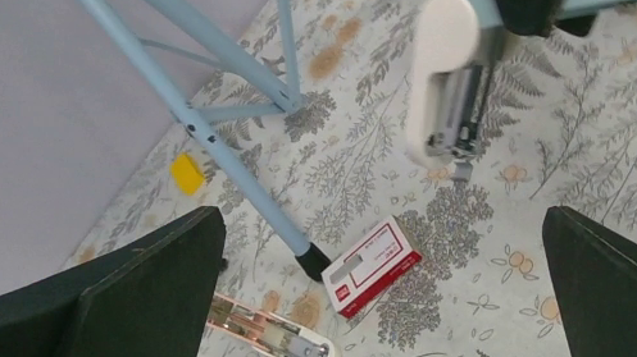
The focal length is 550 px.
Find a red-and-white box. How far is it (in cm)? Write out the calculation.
Pixel: (373, 268)
Edge pixels: (330, 300), (405, 237)
Span in pixels = sqrt((405 - 330)^2 + (300 - 237)^2) = 98 px
Real span: about 6.8 cm
Distance = focal length * real span / span in pixels = 550 * 6.8 / 98 = 38.2 cm
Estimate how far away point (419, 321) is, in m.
0.350
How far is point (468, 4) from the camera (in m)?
0.170
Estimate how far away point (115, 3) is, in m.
0.570
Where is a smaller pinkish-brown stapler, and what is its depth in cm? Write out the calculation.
Pixel: (278, 337)
Edge pixels: (263, 355), (281, 318)
Span in pixels = sqrt((281 - 263)^2 + (355 - 318)^2) = 41 px
Real span: about 2.8 cm
Distance = focal length * real span / span in pixels = 550 * 2.8 / 41 = 37.6 cm
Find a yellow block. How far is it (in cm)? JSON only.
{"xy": [187, 173], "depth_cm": 56.7}
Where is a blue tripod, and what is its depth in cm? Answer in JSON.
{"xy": [171, 46], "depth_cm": 61.2}
